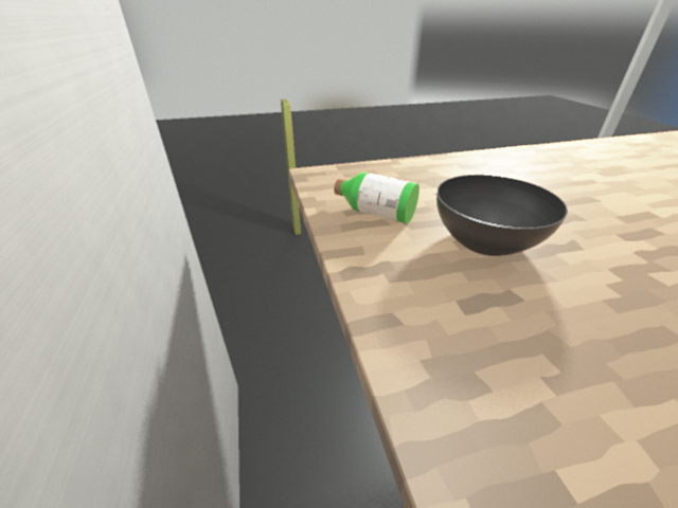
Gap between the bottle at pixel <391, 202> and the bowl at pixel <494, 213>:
3.8 cm
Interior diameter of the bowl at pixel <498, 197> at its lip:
17.0 cm
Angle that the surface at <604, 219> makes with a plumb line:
90 deg
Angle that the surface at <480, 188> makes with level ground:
71 deg
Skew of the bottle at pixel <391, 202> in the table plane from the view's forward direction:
61 deg
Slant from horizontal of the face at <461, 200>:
58 deg
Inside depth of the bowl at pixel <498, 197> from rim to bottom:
7.0 cm
